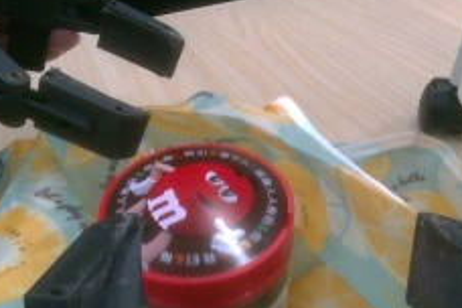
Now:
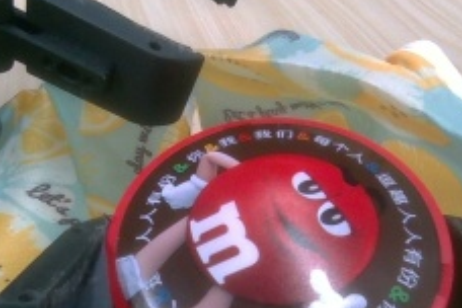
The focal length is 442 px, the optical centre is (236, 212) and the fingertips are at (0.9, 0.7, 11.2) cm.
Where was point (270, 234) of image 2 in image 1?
[192, 203]
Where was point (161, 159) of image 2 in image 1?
[128, 169]
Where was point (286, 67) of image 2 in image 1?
[204, 115]
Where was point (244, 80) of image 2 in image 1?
[179, 124]
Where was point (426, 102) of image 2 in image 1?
[280, 131]
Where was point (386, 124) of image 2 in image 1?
[271, 148]
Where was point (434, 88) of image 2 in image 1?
[286, 123]
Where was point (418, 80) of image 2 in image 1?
[277, 119]
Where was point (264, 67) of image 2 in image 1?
[190, 116]
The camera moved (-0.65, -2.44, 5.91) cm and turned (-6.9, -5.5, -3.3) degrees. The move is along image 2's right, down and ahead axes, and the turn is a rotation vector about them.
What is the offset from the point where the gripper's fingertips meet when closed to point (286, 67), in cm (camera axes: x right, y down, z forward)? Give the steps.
In image 1: (204, 115)
Lens distortion: small
With the camera's turn undone = (204, 115) rotated by (6.9, 5.5, 3.3) degrees = (254, 57)
Disparity in x = 254 - 286 = -32 px
Pixels from centre = 254 - 236 = 18 px
Depth = (focal length * move right - pixels from centre * move ahead) / disparity = (442 * (-0.65) - 18 * 5.91) / (-32) = (-287.3 - 106.38) / (-32) = -393.68 / (-32) = 12.3 cm
Right of the camera = (x - centre x) * depth / focal length = (286 - 236) * 12.3 / 442 = 1.4 cm
Down from the camera = (y - centre y) * depth / focal length = (67 - 212) * 12.3 / 442 = -4.0 cm
Offset = (right, down, depth) - fingertips = (1.4, -4.0, 12.3) - (0.9, 0.7, 11.2) = (0.5, -4.7, 1.1) cm
Between the fingers? no
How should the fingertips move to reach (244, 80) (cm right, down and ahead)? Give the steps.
In image 1: (179, 124)
Lens distortion: small
With the camera's turn undone = (179, 124) rotated by (6.9, 5.5, 3.3) degrees = (227, 66)
Disparity in x = 227 - 244 = -17 px
Pixels from centre = 227 - 236 = -9 px
Depth = (focal length * move right - pixels from centre * move ahead) / disparity = (442 * (-0.65) - (-9) * 5.91) / (-17) = (-287.3 - (-53.19)) / (-17) = -234.11 / (-17) = 13.8 cm
Right of the camera = (x - centre x) * depth / focal length = (244 - 236) * 13.8 / 442 = 0.2 cm
Down from the camera = (y - centre y) * depth / focal length = (80 - 212) * 13.8 / 442 = -4.1 cm
Offset = (right, down, depth) - fingertips = (0.2, -4.1, 13.8) - (0.9, 0.7, 11.2) = (-0.7, -4.8, 2.6) cm
Between the fingers? no
